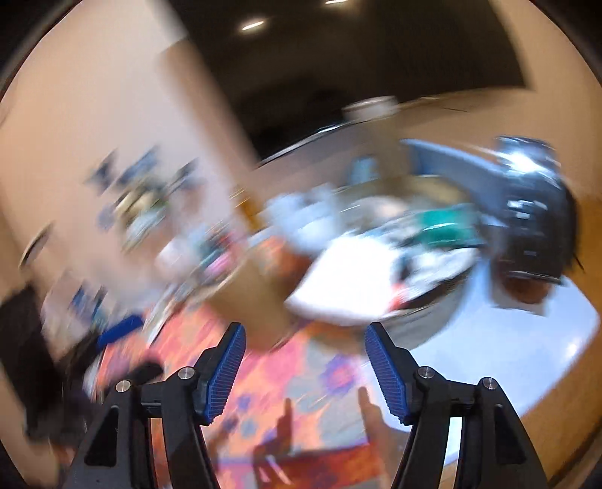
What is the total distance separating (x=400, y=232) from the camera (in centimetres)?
24.0

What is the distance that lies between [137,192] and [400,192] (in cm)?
57.1

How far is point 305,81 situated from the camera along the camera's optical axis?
339mm

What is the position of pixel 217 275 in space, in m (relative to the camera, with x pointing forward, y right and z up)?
(0.236, -0.092, -0.009)

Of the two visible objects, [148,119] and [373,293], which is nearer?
[373,293]

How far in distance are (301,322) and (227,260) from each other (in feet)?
0.419

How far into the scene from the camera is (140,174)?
0.443 m

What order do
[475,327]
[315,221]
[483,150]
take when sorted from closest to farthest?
[475,327], [315,221], [483,150]

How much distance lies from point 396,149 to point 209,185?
1.430 ft

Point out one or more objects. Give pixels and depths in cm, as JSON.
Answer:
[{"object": "bowl", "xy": [433, 298], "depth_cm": 20.6}]

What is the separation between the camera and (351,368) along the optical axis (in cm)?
22.3

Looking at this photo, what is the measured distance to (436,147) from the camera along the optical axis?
35.0cm

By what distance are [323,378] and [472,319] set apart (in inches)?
6.97

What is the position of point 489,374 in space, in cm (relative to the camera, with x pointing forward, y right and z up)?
(15.2, 17.9, -10.4)

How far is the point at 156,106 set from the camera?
1.215 ft

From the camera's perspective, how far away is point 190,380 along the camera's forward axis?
6.9cm

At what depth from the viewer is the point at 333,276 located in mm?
238

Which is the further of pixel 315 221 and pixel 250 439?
pixel 315 221
